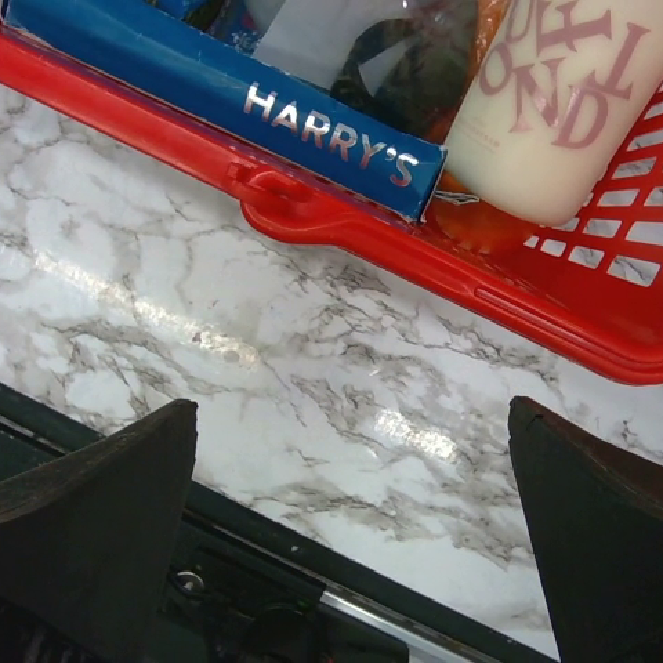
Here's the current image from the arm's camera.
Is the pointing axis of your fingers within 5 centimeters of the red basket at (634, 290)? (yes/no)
no
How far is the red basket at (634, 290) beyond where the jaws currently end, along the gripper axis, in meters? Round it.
About 0.06 meters along the axis.
